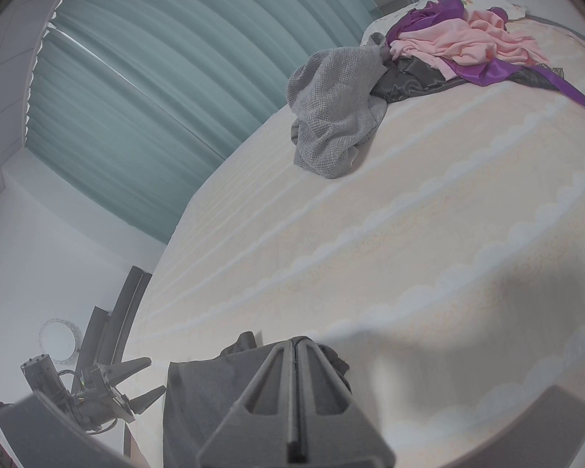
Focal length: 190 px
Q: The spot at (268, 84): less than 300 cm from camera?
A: yes
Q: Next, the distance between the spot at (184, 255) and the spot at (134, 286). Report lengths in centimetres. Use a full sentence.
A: Measured point to point, the spot at (184, 255) and the spot at (134, 286) are 199.1 cm apart.
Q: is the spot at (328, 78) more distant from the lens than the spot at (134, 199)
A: no
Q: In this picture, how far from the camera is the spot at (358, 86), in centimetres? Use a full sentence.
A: The range from the camera to the spot at (358, 86) is 21.4 cm.
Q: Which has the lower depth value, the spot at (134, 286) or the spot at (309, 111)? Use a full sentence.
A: In the comparison between the spot at (134, 286) and the spot at (309, 111), the closer to the camera is the spot at (309, 111).
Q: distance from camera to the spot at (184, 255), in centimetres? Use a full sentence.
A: The spot at (184, 255) lies at roughly 55.0 cm from the camera.
